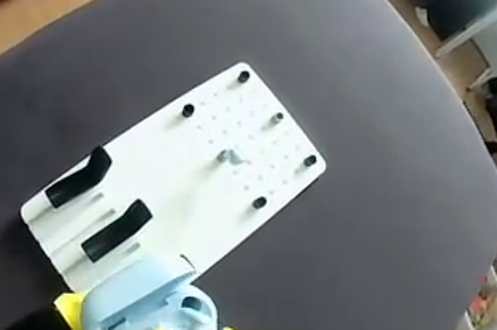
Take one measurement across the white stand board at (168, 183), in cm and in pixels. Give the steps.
Physical size: about 15.8 cm
Opposite edges: (130, 129), (221, 258)
Size in pixels = sqrt((221 - 130)^2 + (258 - 129)^2) = 158 px
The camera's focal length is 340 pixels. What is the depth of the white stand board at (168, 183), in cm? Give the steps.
Distance from the camera = focal length * physical size / size in pixels = 340 * 15.8 / 158 = 34.0 cm
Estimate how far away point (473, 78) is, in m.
1.650
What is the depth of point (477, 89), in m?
1.632
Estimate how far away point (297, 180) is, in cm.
35.8
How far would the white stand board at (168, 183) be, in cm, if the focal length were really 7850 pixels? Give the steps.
Distance from the camera = focal length * physical size / size in pixels = 7850 * 15.8 / 158 = 785.0 cm
